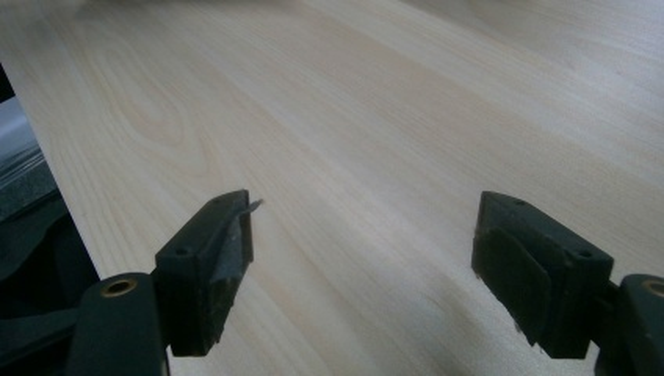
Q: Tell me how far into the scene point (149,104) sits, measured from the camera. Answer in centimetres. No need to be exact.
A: 21 cm
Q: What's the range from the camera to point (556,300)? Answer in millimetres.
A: 65 mm
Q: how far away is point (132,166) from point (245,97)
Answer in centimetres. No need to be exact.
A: 7 cm
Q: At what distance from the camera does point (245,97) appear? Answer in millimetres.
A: 200 mm
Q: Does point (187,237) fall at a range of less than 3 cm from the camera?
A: no
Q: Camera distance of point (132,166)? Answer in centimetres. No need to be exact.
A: 18 cm
